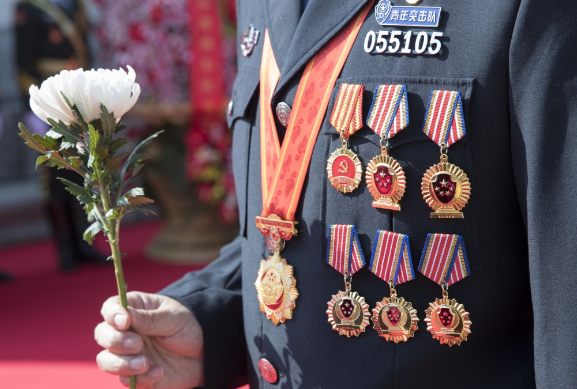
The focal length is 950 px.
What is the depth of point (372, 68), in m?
0.815
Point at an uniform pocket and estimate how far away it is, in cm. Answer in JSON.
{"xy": [411, 166], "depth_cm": 80.3}
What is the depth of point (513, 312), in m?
0.815
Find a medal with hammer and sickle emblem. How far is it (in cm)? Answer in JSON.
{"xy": [346, 127], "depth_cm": 81.5}
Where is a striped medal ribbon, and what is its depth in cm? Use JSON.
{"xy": [444, 173], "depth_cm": 78.9}
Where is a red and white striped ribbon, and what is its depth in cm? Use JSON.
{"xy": [444, 117], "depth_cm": 78.5}
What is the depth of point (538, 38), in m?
0.749
